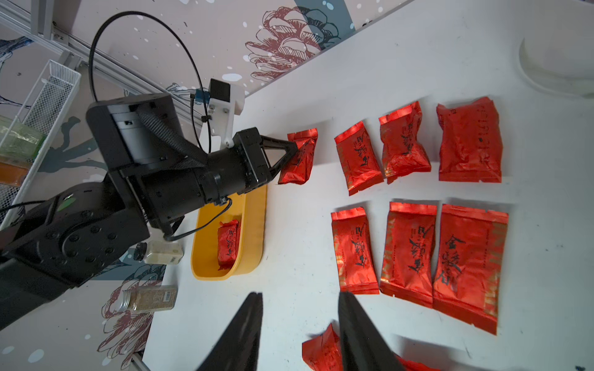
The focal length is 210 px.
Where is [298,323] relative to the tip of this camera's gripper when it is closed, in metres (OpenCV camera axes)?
(0.001, 0.149, 0.222)

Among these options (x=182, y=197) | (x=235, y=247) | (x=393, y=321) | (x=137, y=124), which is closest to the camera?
(x=137, y=124)

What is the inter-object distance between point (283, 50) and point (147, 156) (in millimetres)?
462

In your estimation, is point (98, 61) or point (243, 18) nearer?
point (243, 18)

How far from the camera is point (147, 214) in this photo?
20.1 centimetres

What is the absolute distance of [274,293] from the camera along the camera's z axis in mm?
359

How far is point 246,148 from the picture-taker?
25.2 cm

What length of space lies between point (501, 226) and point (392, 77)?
0.25 meters

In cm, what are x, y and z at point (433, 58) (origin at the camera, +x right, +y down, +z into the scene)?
(20.1, -17.2, 30.7)

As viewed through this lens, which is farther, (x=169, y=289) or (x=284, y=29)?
(x=169, y=289)

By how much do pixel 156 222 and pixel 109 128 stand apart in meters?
0.09

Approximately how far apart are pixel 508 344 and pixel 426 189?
6.03 inches

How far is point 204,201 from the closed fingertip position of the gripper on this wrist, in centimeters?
17.5

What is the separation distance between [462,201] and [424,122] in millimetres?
111

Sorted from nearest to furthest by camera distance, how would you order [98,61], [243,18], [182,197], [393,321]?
[182,197] < [393,321] < [243,18] < [98,61]

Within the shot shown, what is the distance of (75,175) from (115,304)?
34.7 cm

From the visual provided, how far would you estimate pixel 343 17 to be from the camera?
0.45 m

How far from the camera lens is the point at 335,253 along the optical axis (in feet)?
0.99

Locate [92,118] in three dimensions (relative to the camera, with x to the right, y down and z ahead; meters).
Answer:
(-0.165, -0.049, 0.167)

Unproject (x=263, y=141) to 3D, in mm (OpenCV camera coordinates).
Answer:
(-44, -51, 268)

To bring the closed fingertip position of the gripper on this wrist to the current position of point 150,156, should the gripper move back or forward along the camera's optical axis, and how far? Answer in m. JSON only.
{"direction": "forward", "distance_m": 0.095}

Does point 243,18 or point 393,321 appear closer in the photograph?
point 393,321

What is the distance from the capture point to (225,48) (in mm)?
548

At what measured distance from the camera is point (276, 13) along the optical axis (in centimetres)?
46.0

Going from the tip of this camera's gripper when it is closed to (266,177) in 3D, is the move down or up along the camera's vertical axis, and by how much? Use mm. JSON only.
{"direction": "up", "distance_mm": 58}

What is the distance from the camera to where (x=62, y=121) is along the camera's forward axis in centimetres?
54.9

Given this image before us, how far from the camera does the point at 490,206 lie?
0.729ft
